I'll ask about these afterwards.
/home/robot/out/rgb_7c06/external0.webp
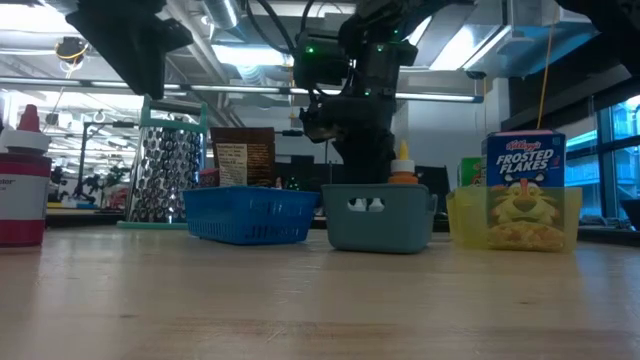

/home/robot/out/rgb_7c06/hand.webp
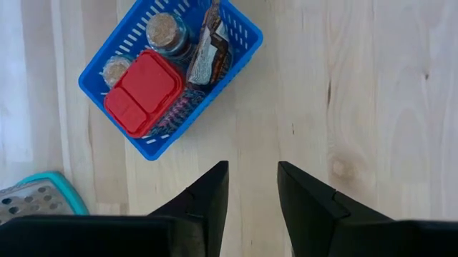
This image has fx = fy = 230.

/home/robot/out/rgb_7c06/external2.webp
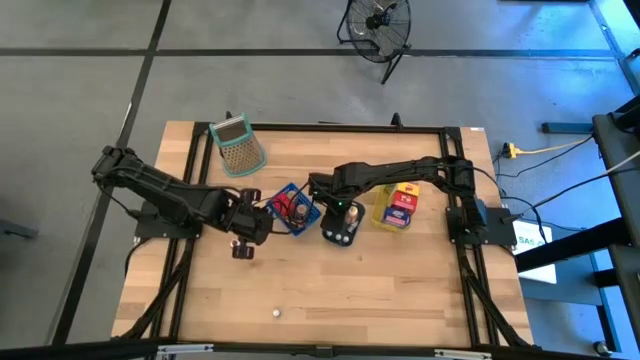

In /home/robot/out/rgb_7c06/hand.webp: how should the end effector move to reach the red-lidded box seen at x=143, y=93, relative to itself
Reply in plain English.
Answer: 80 mm to the left, 21 mm up and 86 mm forward from the fingertips.
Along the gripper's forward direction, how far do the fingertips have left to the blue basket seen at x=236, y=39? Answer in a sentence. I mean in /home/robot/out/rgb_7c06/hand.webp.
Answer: That'd be 153 mm.
